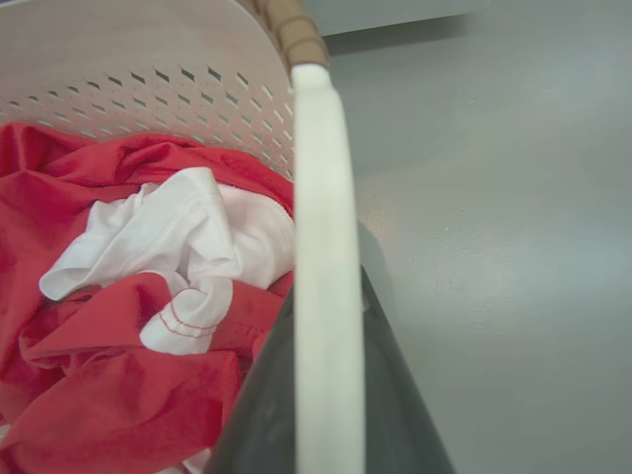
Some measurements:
Q: Give the depth of point (598, 216) relative to the camera. Answer in centimeters. Leave out the unit.
A: 16.4
Q: Give the depth of point (370, 91) relative to the camera. Answer in centimeters. Leave out the unit.
A: 22.2
Q: Give the depth of point (452, 79) relative to the camera. Answer in centimeters. Leave out the unit.
A: 20.5
